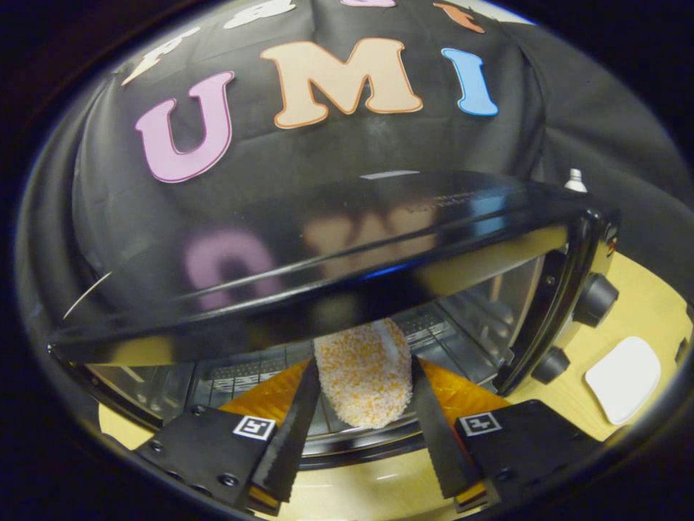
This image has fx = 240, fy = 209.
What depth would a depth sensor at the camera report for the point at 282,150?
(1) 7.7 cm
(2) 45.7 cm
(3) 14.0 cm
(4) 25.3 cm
2
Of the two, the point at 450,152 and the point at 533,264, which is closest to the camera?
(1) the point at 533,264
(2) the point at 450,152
1
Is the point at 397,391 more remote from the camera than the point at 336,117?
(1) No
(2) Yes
1
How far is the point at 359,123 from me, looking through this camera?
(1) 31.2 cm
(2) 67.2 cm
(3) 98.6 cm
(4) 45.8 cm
4
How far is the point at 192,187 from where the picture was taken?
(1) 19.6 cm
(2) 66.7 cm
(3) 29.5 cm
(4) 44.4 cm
4
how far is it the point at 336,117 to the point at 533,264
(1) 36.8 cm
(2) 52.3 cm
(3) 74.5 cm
2
